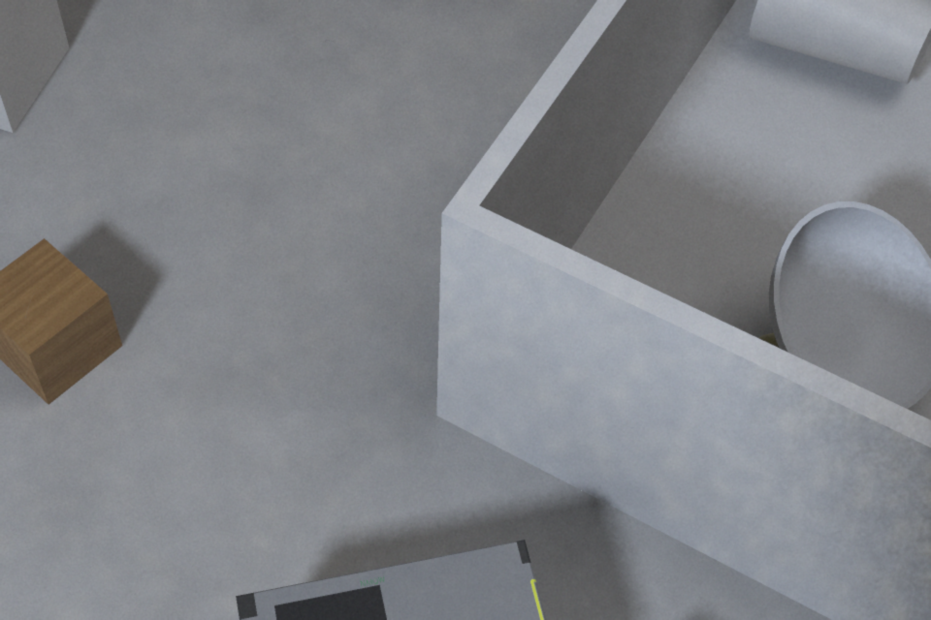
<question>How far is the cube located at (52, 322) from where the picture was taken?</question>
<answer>The depth of the cube located at (52, 322) is 76.2 cm.</answer>
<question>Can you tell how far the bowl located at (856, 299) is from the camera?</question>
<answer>The bowl located at (856, 299) has a depth from the camera of 78.9 cm.</answer>
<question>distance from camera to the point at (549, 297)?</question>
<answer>The camera sees the point at (549, 297) at a depth of 65.9 cm.</answer>
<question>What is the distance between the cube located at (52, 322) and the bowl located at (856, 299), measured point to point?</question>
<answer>As the crow flies, the cube located at (52, 322) to the bowl located at (856, 299) is 39.3 cm.</answer>
